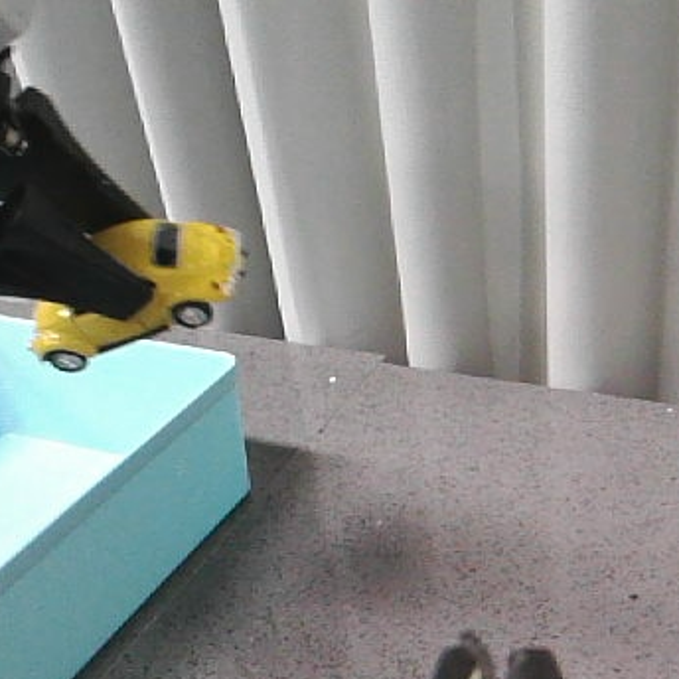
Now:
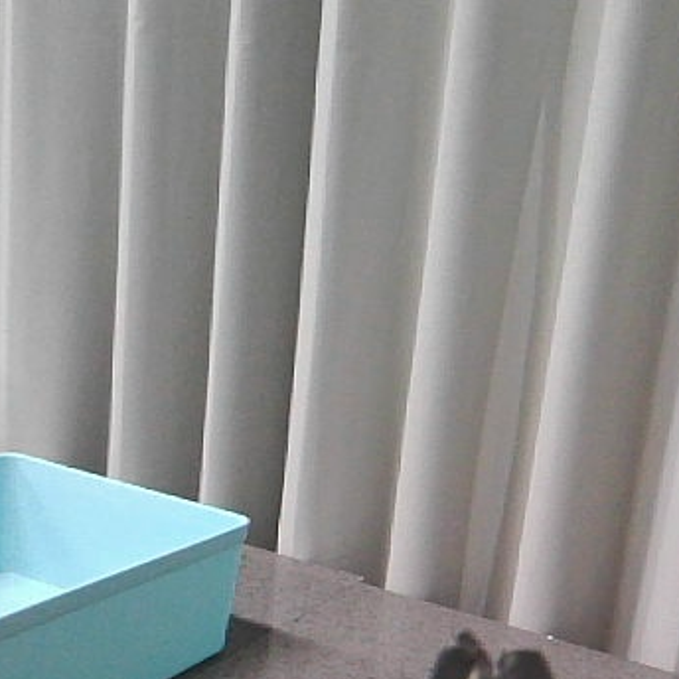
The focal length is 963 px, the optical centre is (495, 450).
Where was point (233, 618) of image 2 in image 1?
[254, 445]
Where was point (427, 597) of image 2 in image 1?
[456, 365]
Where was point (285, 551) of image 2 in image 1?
[294, 338]
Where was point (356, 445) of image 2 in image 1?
[338, 210]
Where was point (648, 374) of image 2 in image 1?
[669, 70]
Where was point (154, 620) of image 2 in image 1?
[163, 502]
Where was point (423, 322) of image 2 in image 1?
[379, 51]
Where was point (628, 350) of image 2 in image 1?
[640, 45]
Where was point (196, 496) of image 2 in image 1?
hidden
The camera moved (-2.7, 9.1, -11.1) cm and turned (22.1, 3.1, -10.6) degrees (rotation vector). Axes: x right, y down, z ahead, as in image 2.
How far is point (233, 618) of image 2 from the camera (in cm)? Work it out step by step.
Match in image 1: (254, 445)
Lens distortion: small
Corrected for the turn = (254, 445) rotated by (-22.1, -3.1, 10.6) degrees = (148, 781)
Shift in y = 781 - 618 = 163 px
Pixels from centre = 781 - 450 = 331 px
Depth = (focal length * move down - pixels from centre * move ahead) / shift = (963 * 9.1 - 331 * (-11.1)) / 163 = (8763.3 - (-3674.1)) / 163 = 12437.4 / 163 = 76.3 cm
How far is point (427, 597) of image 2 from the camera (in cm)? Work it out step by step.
Match in image 1: (456, 365)
Lens distortion: small
Corrected for the turn = (456, 365) rotated by (-22.1, -3.1, 10.6) degrees = (382, 732)
Shift in y = 732 - 597 = 135 px
Pixels from centre = 732 - 450 = 282 px
Depth = (focal length * move down - pixels from centre * move ahead) / shift = (963 * 9.1 - 282 * (-11.1)) / 135 = (8763.3 - (-3130.2)) / 135 = 11893.5 / 135 = 88.1 cm
